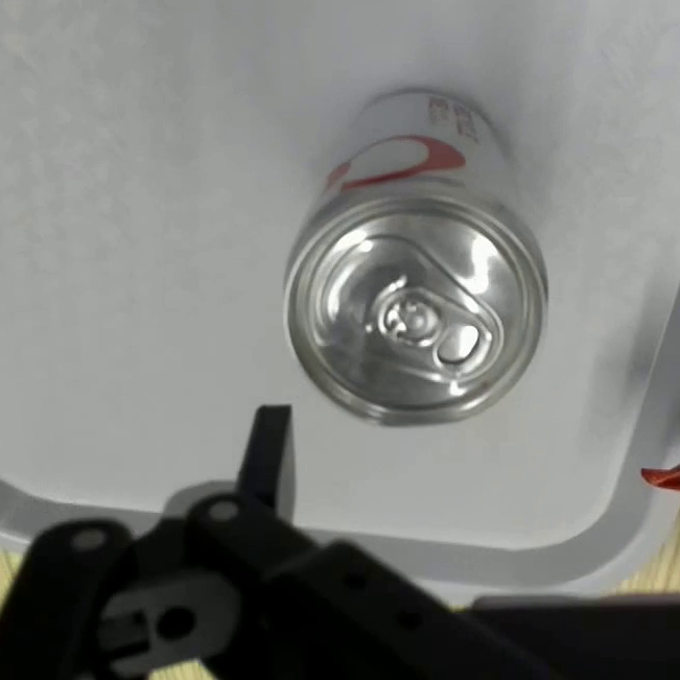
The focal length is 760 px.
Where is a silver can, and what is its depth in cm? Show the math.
Location: (416, 284)
Edges: (311, 211), (542, 321)
Size in pixels = √((542 - 311)² + (321 - 211)²) = 256 px
Actual size ≈ 5.3 cm
Depth = focal length · actual size / size in pixels = 760 · 5.3 / 256 = 15.7 cm
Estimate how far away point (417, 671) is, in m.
0.075
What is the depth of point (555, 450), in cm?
29.7
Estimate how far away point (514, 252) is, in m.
0.151
